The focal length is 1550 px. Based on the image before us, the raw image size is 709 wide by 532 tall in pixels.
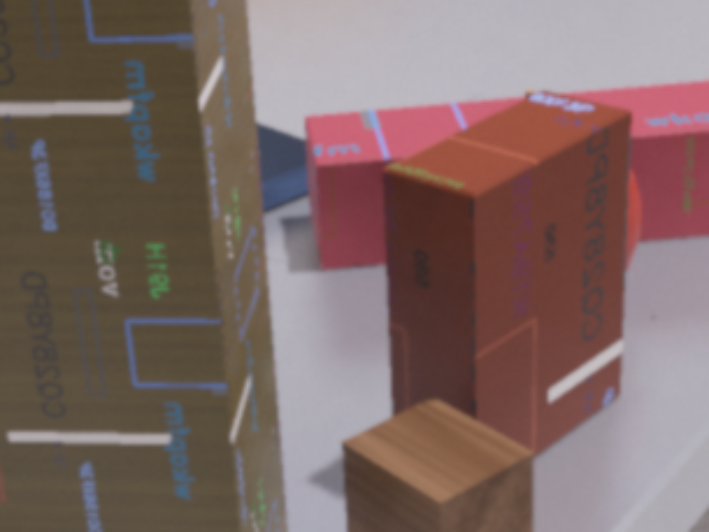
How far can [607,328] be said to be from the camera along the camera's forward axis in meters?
0.43

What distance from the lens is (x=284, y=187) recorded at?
0.57 metres

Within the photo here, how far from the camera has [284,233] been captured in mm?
557

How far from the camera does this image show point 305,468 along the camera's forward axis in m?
0.42

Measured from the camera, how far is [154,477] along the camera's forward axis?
315 millimetres
